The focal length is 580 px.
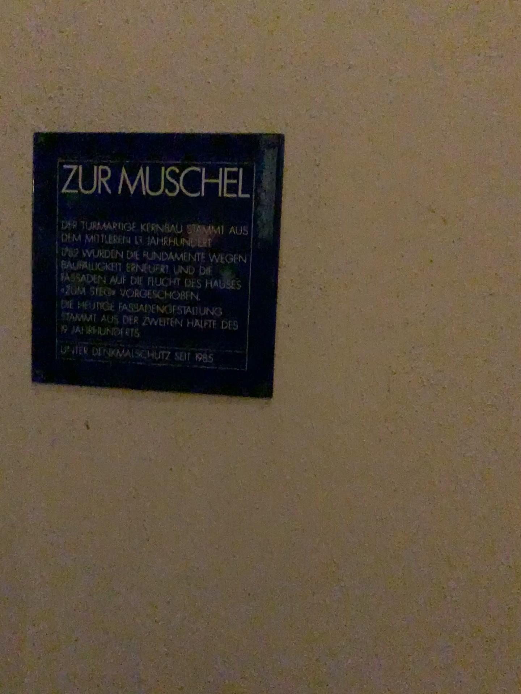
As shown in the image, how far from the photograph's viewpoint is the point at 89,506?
2.20 feet

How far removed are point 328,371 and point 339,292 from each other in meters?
0.08

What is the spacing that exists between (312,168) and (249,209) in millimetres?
77

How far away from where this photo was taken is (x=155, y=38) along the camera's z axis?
617 mm

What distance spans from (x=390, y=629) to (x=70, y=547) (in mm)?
374

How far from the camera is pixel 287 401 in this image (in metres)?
0.63

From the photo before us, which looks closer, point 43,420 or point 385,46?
point 385,46

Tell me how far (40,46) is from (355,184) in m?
0.38

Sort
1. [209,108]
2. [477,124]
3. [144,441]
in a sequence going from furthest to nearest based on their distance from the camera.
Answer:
[144,441] > [209,108] > [477,124]

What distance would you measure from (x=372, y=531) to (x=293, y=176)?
39cm

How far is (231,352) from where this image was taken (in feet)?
2.06

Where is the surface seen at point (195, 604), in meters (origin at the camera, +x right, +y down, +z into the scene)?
(-0.07, 0.30, 0.66)

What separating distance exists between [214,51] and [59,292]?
1.02 ft

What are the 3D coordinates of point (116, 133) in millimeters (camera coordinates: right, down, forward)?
(-156, -226, 632)

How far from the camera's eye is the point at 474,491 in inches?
23.8

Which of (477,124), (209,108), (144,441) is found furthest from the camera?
(144,441)

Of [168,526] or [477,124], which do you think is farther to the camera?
[168,526]

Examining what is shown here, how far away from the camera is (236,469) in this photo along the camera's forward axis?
0.64 meters

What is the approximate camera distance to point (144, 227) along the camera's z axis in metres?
0.63

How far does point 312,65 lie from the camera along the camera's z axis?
594 mm

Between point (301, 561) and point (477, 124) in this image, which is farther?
point (301, 561)

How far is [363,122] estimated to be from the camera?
23.3 inches

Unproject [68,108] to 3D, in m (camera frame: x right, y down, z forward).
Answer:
(-0.21, -0.26, 0.64)
